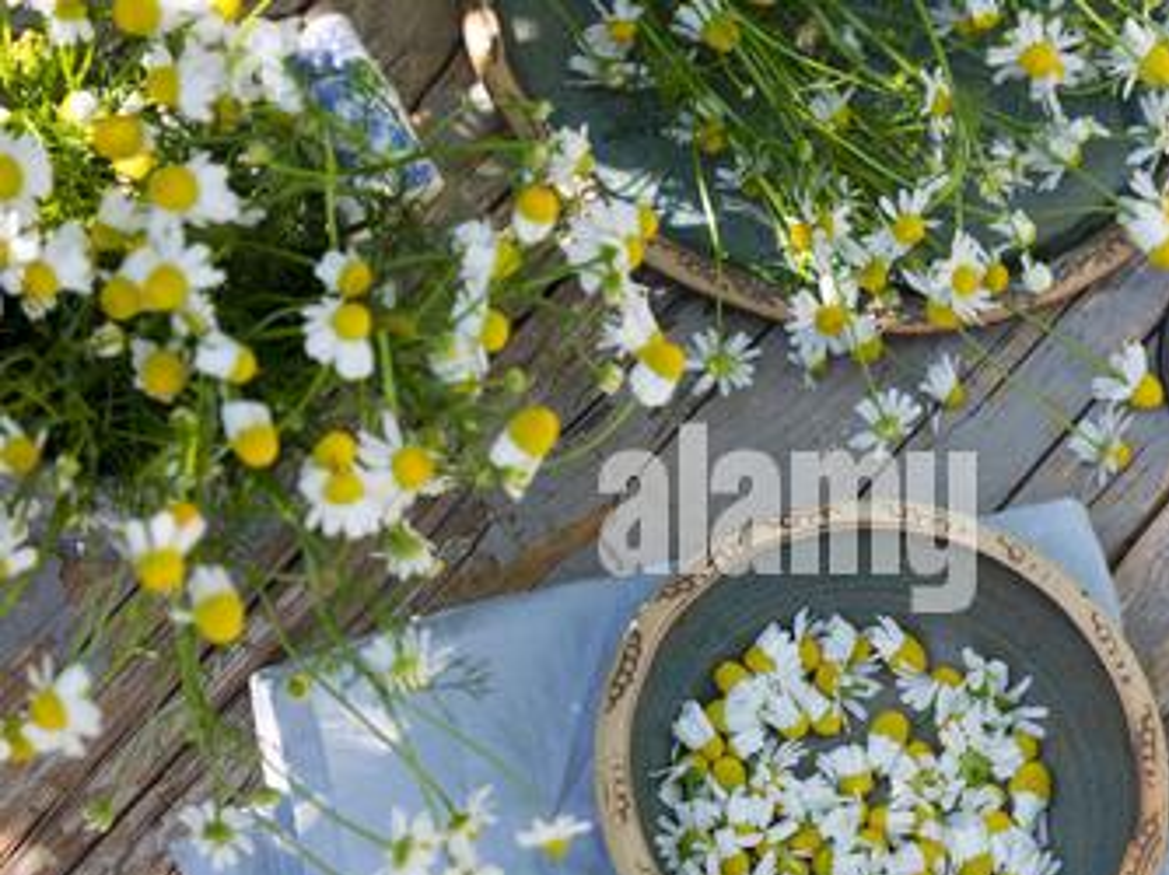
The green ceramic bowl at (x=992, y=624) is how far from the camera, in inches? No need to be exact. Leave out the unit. 44
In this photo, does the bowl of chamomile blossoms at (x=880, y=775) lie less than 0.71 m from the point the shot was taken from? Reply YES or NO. NO.
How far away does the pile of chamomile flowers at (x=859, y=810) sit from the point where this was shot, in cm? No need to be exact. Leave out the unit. 110
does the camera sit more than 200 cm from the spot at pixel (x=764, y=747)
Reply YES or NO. NO.
